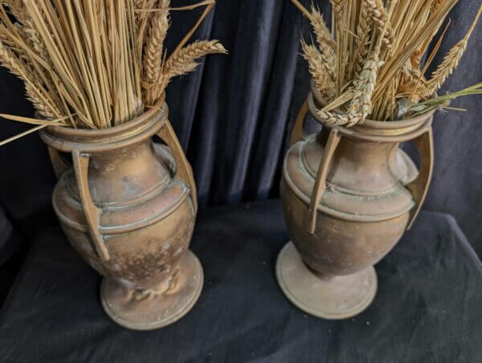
The vase foot @ <154, 299> — how long is it?
=> 156 mm or so.
What's the actual width across the tarnished brass vase @ <347, 207>?
=> roughly 174 mm
Can u tell how long the circular base of vase @ <322, 289> is
=> Best guess, 159 mm.
closer to camera: the vase handle @ <88, 202> or the circular base of vase @ <322, 289>?
=> The vase handle, it seems.
How far does the vase rim @ <108, 134> sit from the tarnished brass vase @ <347, 207>?
=> Roughly 312 mm.
Of the vase rim @ <108, 134> and the vase foot @ <154, 299>, which has the smaller depth?
=> The vase rim is nearer.
